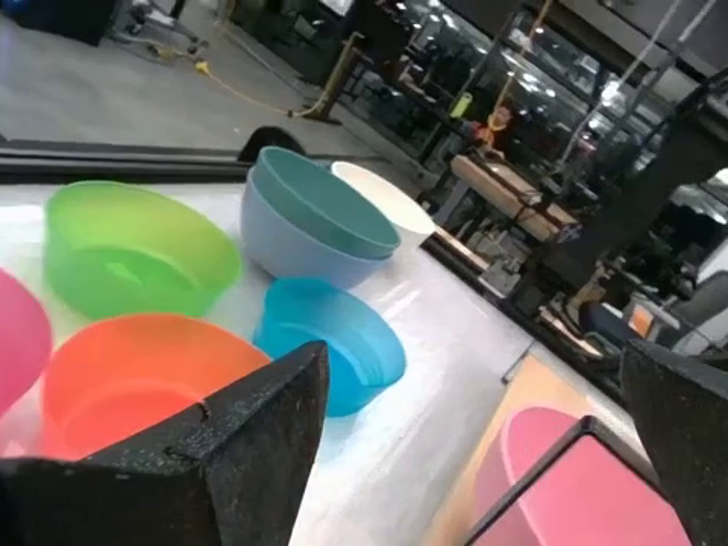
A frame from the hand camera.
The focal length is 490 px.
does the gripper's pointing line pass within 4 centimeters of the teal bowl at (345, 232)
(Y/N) N
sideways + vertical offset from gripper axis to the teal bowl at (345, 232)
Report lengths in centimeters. To line the gripper up with the teal bowl at (345, 232) in its own frame, it should move 8.1 centimeters left and 4.4 centimeters down.
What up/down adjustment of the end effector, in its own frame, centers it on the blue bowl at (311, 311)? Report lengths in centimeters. The TCP, moving up or down in the end effector's frame to center on the blue bowl at (311, 311), needs to go 10.6 centimeters down.
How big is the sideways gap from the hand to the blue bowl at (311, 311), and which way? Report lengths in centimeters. I'd say 10.9 centimeters left.
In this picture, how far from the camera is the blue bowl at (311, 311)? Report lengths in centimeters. The blue bowl at (311, 311) sits about 39.8 centimeters away.
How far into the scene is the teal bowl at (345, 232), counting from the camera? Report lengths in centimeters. Close to 38.9 centimeters.
